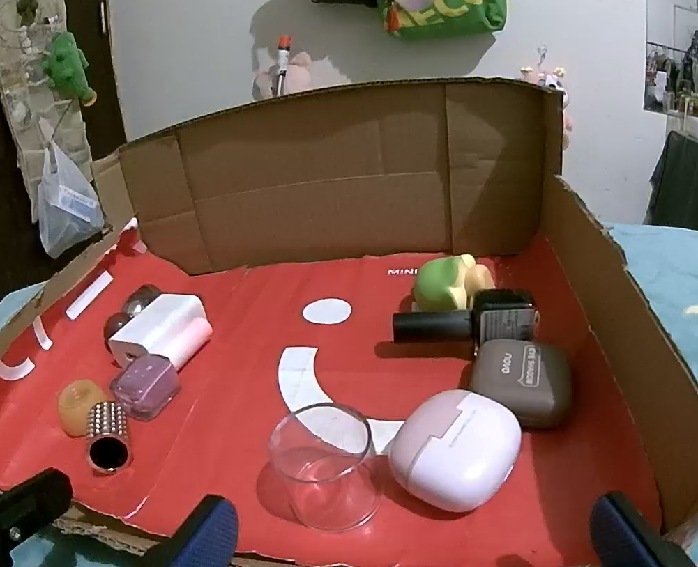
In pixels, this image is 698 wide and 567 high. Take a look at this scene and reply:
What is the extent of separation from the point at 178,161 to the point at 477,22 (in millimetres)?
970

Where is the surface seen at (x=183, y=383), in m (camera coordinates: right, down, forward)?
(-0.101, 0.055, 0.240)

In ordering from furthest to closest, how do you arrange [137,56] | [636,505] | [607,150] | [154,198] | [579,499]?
[137,56], [607,150], [154,198], [579,499], [636,505]

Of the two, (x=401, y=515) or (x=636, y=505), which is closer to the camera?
(x=636, y=505)

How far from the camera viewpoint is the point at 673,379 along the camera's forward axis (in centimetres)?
10.1

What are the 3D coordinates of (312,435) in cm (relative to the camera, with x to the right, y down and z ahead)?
(-1.5, 5.9, 15.9)

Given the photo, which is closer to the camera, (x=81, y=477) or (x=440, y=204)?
(x=81, y=477)

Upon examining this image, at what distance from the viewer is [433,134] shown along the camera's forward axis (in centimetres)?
29.2

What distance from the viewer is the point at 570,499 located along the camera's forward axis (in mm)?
132

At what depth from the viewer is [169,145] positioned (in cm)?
33.0

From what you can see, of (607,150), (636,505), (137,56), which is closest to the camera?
(636,505)

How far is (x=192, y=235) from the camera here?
0.366m

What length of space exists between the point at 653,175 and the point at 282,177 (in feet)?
4.356

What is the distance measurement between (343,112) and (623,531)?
298 millimetres

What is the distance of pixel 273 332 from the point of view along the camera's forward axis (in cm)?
27.1

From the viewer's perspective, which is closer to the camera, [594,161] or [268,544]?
[268,544]

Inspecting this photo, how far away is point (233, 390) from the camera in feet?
0.742

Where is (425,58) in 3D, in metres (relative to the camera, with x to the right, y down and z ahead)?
(0.196, -0.680, 1.134)

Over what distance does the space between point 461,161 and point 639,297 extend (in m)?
0.190

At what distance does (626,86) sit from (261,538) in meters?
1.426

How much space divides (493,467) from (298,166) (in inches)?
10.24

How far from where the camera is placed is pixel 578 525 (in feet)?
0.397

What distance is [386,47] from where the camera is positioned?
1.140 meters
